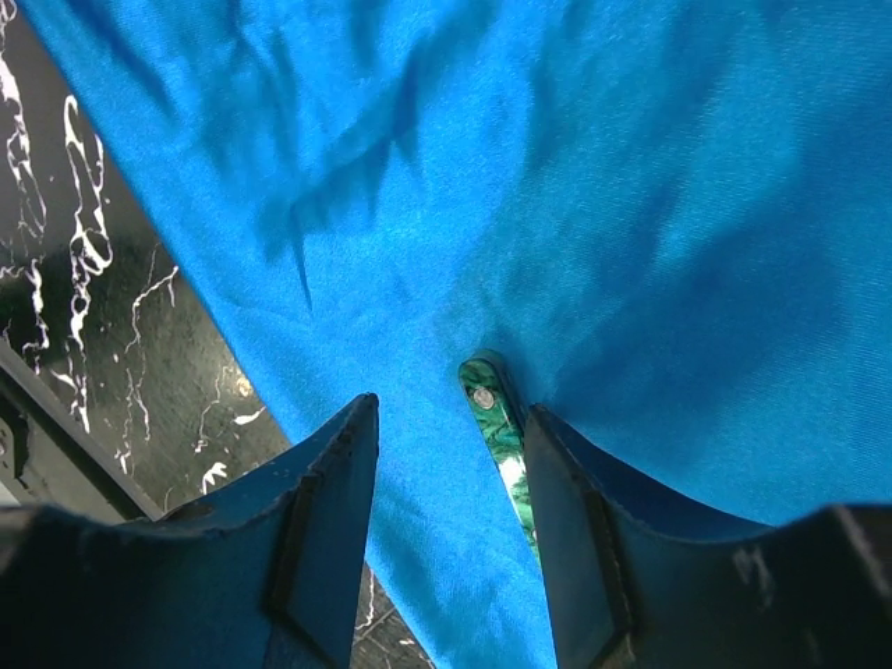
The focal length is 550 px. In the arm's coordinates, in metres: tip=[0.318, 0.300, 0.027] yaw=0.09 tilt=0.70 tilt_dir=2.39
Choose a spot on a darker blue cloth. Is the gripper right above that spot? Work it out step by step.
Darker blue cloth: pixel (630, 195)
Where the gripper would land: (462, 396)
Offset right in the picture: about 0.041 m
Offset up in the picture: about 0.058 m
Picture right, in the arm's axes = (cos(yaw), sin(yaw)) = (cos(0.09), sin(0.09)) = (0.996, 0.090)
Picture up, in the arm's axes = (-sin(yaw), cos(yaw)) = (-0.090, 0.996)
Move = offset right * picture right + offset up * picture up = 0.041 * (0.996, 0.090) + 0.058 * (-0.090, 0.996) = (0.036, 0.061) m
Target = tip + move = (0.318, 0.300) + (0.036, 0.061) = (0.354, 0.361) m
Distance to move = sqrt(0.036^2 + 0.061^2) = 0.071 m
Lined up (within 0.02 m)? 0.071 >= 0.02, so no
